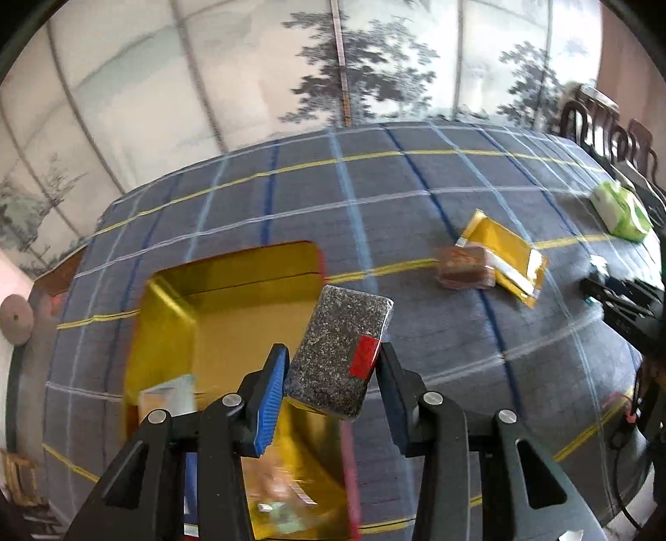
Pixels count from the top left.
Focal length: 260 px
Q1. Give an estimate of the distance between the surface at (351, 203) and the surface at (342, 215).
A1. roughly 1.0 in

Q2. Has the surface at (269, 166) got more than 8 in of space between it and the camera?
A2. yes

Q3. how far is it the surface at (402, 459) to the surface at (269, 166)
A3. roughly 16.4 in

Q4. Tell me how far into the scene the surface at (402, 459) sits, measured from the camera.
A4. roughly 5.6 in

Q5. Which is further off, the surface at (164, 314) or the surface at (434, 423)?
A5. the surface at (164, 314)

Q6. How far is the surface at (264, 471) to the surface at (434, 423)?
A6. roughly 4.1 in

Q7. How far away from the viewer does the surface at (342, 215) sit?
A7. roughly 11.5 in

